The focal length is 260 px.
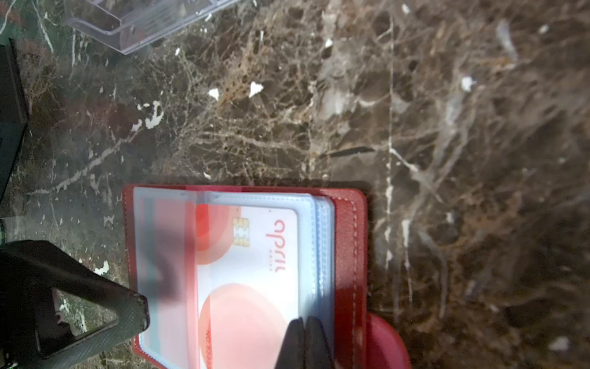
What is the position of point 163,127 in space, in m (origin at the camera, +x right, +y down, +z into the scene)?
(-0.080, -0.033, 0.162)

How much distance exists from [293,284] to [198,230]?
0.184 feet

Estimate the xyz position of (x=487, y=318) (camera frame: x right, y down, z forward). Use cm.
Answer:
(5.6, 3.6, 7.4)

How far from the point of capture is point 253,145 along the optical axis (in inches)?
4.77

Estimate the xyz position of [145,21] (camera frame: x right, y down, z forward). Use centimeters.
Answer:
(-9.3, -9.6, 16.5)

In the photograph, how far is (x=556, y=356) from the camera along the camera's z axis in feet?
0.22

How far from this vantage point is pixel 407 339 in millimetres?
86

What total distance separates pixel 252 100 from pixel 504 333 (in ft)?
0.39

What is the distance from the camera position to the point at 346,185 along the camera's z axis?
9.7 centimetres

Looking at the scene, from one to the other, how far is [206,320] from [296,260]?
0.06m

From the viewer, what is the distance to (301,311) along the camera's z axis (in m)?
0.10

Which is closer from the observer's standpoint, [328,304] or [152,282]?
[328,304]

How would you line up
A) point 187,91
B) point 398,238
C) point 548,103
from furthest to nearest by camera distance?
point 187,91 > point 398,238 > point 548,103

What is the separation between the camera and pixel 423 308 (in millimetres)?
83

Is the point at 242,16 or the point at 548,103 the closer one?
the point at 548,103

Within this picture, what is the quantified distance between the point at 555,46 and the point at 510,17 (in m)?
0.01

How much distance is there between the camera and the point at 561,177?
2.52 inches

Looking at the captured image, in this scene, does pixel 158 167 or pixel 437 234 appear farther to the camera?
pixel 158 167

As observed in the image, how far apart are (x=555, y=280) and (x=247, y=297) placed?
0.10 metres

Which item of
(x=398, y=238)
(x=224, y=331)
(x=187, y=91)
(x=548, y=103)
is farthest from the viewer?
(x=187, y=91)

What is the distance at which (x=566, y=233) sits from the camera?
0.209 ft

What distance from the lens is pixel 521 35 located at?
67 mm

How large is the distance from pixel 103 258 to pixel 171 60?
0.527ft
